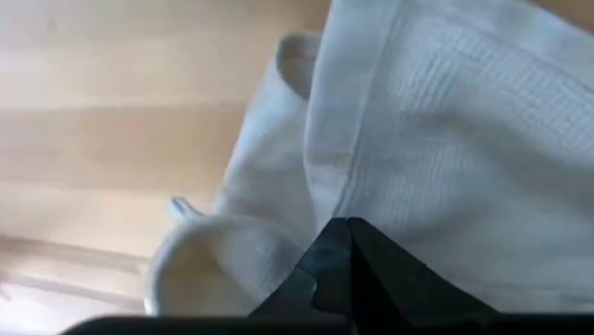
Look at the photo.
Operator: Give me the depth of the spot at [2, 332]. I need it in m. Reply in plain English.
Robot: The distance from the camera to the spot at [2, 332] is 0.402 metres.
Operator: What is the depth value of the spot at [336, 58] in m? Reply in plain English.
Robot: The camera is separated from the spot at [336, 58] by 0.100 metres.
Operator: Next: depth of the spot at [129, 128] minus depth of the spot at [325, 263]. I need it in m. Reply in plain English.
Robot: Relative to the spot at [325, 263], the spot at [129, 128] is further back by 0.076 metres.
Operator: Could you tell me how far apart the spot at [2, 332] and the spot at [588, 40] really are in m? Reply in plain English.
Robot: Between the spot at [2, 332] and the spot at [588, 40], the distance is 0.525 metres.
Operator: The spot at [520, 156] nearer to the lens than the spot at [38, 334]?
Robot: Yes
Operator: Say whether the spot at [588, 40] is located less than 0.16 metres from the camera that shot this.
Robot: Yes
Operator: How far apart are the spot at [520, 156] and the spot at [325, 263] in real space, point to point in m? Reply in plain English.
Robot: From the spot at [520, 156] to the spot at [325, 263] it is 0.061 metres.
